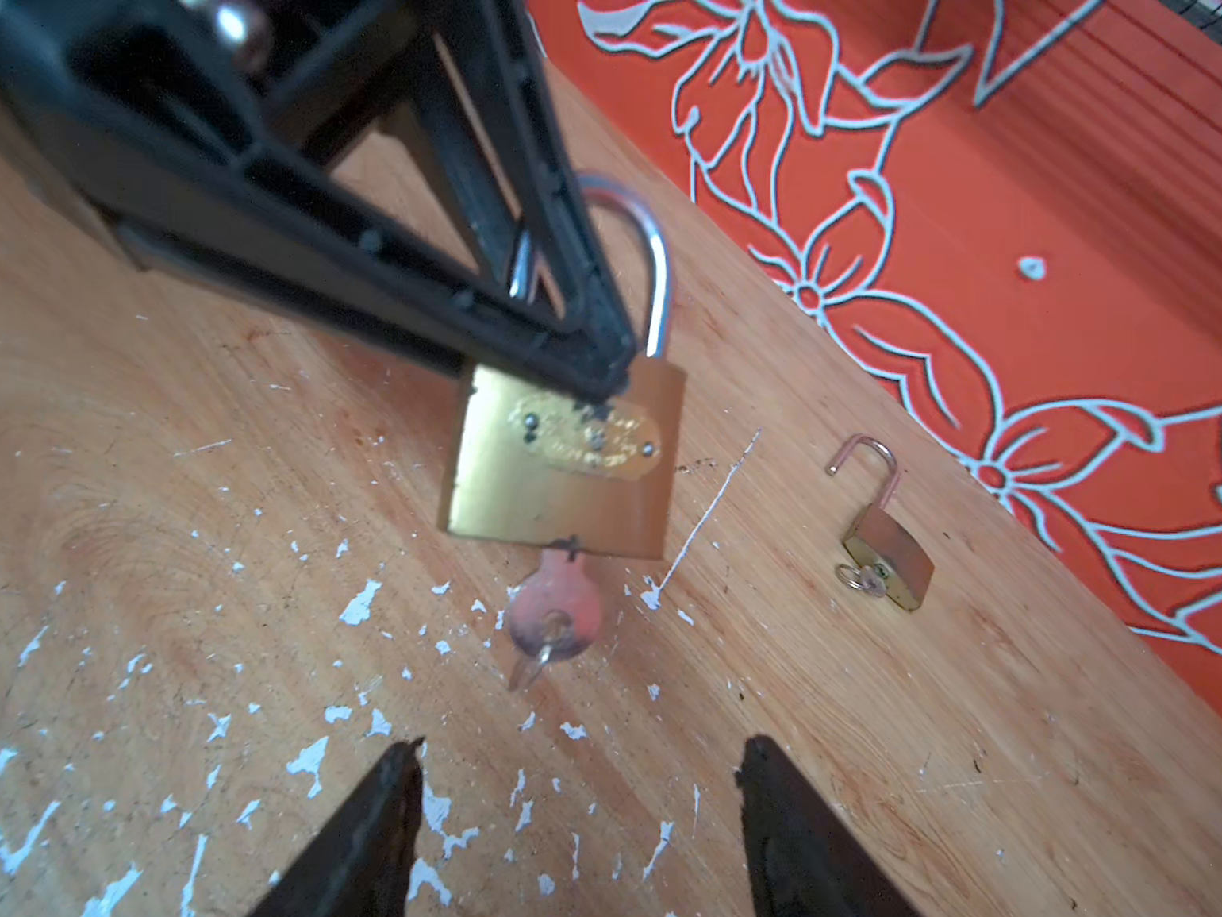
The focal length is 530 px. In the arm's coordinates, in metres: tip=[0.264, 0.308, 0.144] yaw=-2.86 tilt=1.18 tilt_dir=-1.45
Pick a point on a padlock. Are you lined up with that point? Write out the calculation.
Padlock: pixel (562, 487)
Spot straight below the gripper: (440, 844)
Gap right in the picture ≈ -0.010 m (as if seen from straight overhead; perspective puts the point's pixel right of the landing spot)
Gap up in the picture ≈ 0.039 m
Picture right, in the arm's axes = (cos(yaw), sin(yaw)) = (cos(-2.86), sin(-2.86)) = (-0.961, -0.278)
Picture up, in the arm's axes = (-sin(yaw), cos(yaw)) = (0.278, -0.961)
Move = gap right · picture right + gap up · picture up = -0.010 · (-0.961, -0.278) + 0.039 · (0.278, -0.961) = (0.020, -0.035) m
Target = tip + move = (0.264, 0.308) + (0.020, -0.035) = (0.284, 0.273) m
Length of the move = √(0.020² + (-0.035)²) = 0.040 m
Lined up (within 0.02 m)? 0.040 ≥ 0.02, so no
